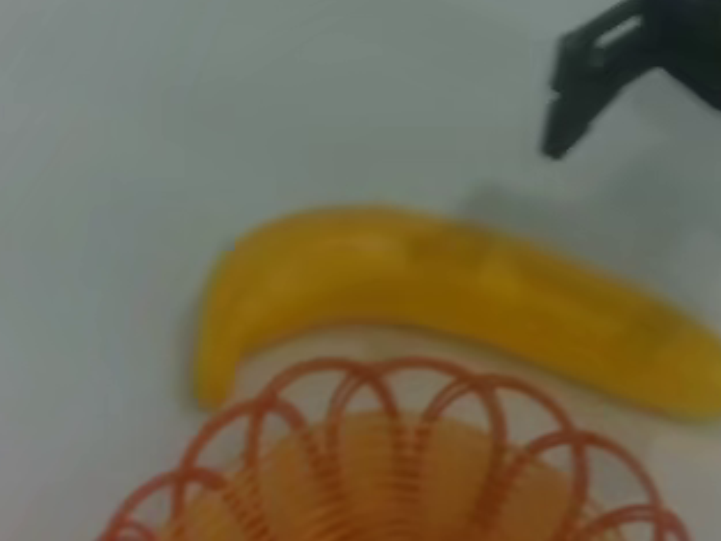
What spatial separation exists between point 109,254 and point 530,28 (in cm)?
33.7

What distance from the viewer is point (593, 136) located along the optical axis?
0.69 metres

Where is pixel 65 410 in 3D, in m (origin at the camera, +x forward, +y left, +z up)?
(0.452, 0.096, -0.046)

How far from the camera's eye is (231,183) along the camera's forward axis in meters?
0.59

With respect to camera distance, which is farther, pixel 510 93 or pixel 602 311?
pixel 510 93

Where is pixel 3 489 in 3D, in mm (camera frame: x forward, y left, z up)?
(419, 108, -66)

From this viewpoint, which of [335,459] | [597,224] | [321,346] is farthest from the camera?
[597,224]

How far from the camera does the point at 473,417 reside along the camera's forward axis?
47.9cm

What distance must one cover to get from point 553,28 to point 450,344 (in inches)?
12.41

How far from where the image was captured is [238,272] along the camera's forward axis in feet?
1.55

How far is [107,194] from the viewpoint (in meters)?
0.56

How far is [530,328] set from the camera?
0.51m

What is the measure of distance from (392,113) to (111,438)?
10.66 inches

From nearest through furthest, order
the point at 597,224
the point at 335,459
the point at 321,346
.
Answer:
the point at 335,459 < the point at 321,346 < the point at 597,224

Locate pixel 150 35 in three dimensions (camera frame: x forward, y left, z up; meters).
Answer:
(0.677, 0.102, 0.115)

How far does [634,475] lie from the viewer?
48.6 cm

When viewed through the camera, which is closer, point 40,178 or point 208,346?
point 208,346

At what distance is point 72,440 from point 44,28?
0.28 metres

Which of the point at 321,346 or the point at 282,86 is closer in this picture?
the point at 321,346

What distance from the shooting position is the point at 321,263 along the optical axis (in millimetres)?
486

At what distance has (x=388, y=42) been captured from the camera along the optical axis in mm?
727

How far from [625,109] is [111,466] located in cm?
37.8
